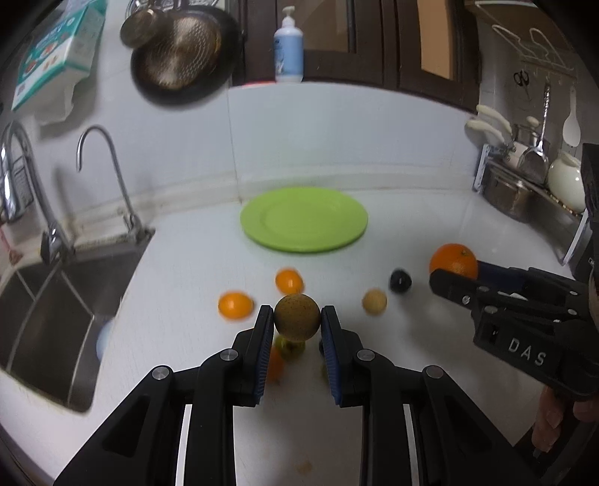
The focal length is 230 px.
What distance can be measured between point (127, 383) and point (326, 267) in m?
0.289

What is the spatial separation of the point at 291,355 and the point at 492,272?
185 millimetres

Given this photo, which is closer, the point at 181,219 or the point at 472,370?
the point at 472,370

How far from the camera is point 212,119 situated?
1.243 ft

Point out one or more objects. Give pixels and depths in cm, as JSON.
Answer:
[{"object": "round brown speckled fruit", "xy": [298, 316], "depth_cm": 10.9}, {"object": "flat lime-green plate", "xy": [303, 219], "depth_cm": 40.3}]

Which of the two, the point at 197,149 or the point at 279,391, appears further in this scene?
the point at 197,149

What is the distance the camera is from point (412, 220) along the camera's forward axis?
1.337 feet

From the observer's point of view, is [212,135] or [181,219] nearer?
[212,135]

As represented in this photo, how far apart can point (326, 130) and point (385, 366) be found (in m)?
0.477

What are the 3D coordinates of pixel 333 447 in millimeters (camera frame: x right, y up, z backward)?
(29, -156, -135)

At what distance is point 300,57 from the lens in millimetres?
339

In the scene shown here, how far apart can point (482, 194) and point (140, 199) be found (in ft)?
3.171

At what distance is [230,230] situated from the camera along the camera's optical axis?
0.390 m

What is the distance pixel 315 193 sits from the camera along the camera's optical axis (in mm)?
463

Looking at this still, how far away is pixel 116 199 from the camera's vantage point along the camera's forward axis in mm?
421

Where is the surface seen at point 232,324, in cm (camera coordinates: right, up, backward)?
(-7.1, -7.8, -23.8)

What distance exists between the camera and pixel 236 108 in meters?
0.376

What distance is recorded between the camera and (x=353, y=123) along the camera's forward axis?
43.3 cm
